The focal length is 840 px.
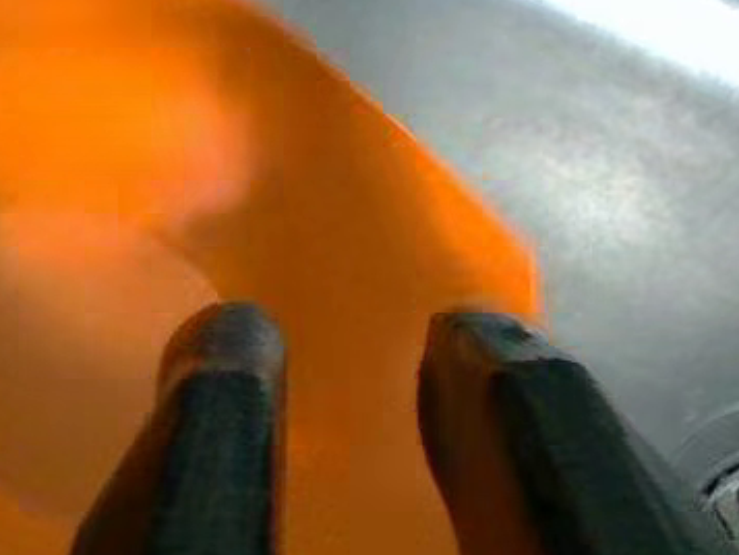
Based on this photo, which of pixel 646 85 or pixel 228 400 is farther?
pixel 646 85

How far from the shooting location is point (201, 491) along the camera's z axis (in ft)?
0.203

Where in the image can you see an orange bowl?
(15, 301)

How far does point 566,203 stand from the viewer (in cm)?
27.0

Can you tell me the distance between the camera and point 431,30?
28.3 cm

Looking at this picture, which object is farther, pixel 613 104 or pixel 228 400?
pixel 613 104

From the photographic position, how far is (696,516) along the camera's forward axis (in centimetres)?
6.4

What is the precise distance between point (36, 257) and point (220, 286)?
0.155 feet

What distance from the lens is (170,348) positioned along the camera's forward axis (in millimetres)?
89

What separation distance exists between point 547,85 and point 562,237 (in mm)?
54

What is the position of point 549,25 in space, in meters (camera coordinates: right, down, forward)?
(0.061, -0.086, 0.291)

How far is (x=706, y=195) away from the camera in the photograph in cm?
28.0

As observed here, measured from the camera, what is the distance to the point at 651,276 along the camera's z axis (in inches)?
10.53

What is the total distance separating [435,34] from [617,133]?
69 mm

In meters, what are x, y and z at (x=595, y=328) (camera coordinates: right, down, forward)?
(0.067, 0.015, 0.258)

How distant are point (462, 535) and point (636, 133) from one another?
231 millimetres

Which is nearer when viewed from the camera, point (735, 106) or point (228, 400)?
point (228, 400)

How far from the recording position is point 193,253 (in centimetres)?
21.6
